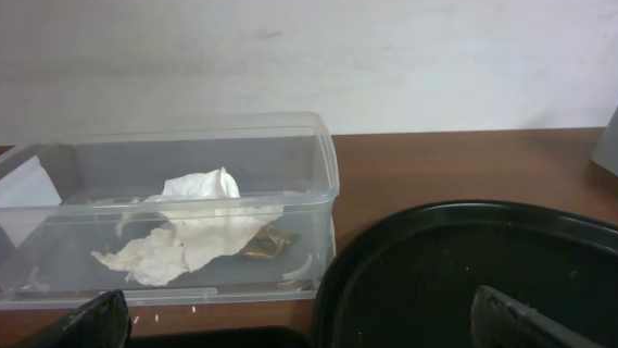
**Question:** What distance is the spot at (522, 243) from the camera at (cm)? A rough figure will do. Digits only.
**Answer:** 37

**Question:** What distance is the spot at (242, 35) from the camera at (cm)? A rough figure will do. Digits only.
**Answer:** 55

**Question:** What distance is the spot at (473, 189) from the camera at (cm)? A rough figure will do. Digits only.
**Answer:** 47

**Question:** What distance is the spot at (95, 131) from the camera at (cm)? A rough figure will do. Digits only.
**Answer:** 61

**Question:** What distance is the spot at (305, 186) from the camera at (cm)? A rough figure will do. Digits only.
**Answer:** 46

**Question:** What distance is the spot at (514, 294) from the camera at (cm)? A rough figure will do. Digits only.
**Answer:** 31

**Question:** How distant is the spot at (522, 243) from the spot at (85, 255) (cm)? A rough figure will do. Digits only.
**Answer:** 42

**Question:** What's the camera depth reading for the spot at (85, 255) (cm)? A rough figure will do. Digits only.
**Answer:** 29

